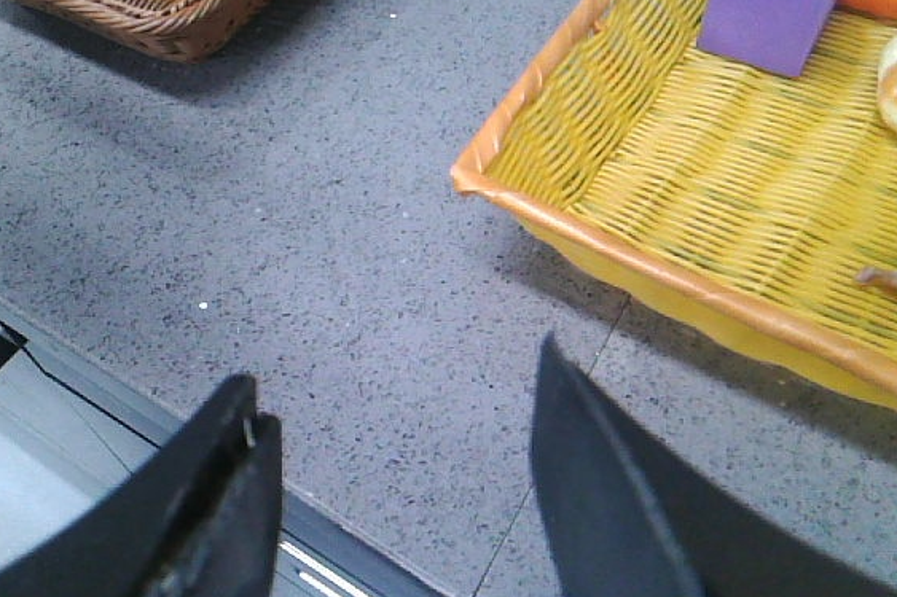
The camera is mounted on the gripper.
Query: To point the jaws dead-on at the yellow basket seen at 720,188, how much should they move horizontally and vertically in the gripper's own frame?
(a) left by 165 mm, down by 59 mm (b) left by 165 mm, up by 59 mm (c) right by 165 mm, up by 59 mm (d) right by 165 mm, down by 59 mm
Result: d
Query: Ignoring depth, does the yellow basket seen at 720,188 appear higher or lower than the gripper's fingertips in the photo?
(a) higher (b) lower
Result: a
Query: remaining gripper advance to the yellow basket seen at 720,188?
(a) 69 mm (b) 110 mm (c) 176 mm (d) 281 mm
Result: d
